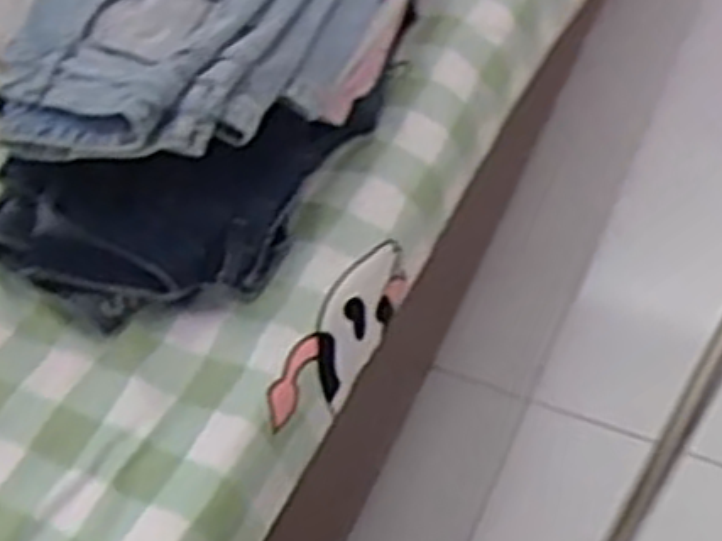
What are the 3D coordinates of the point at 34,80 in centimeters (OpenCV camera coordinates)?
(-23.9, -14.1, 86.3)

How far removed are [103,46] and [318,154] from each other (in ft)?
0.67

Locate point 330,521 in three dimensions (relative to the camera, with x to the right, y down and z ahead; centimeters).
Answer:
(-2.8, 25.0, 118.6)

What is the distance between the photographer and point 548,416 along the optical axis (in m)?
1.26

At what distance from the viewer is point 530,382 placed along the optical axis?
1.30m

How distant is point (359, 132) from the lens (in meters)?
0.99

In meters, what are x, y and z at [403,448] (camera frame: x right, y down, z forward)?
(0.046, 0.186, 1.229)

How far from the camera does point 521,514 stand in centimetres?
119.8

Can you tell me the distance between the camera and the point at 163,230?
2.828 feet

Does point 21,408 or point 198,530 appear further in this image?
point 21,408

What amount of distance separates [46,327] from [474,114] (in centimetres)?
40.6

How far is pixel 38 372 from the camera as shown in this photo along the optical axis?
89.7cm

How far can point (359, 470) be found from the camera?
47.40 inches

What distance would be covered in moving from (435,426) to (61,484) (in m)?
0.50

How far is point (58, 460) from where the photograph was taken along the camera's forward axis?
0.85 metres

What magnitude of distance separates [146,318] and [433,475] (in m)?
0.43

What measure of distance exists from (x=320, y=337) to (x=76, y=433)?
186mm

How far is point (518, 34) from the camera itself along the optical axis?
3.558 ft

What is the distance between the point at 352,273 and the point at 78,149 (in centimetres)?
22.4
